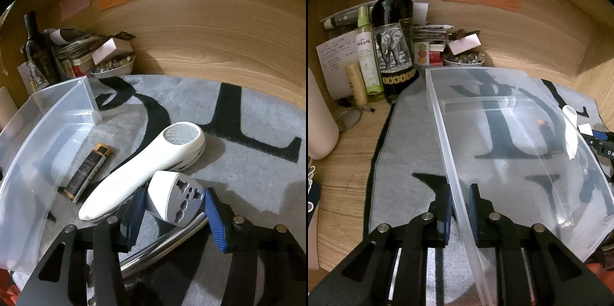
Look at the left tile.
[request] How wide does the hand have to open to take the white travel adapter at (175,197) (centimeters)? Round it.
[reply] Close to 4 cm.
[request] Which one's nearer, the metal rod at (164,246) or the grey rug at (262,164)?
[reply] The metal rod, it seems.
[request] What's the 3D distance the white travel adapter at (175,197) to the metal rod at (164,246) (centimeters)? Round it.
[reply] It comes to 4 cm.
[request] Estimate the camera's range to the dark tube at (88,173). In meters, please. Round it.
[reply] I'd say 0.14 m.
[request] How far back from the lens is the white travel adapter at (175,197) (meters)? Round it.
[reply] About 0.10 m from the camera.
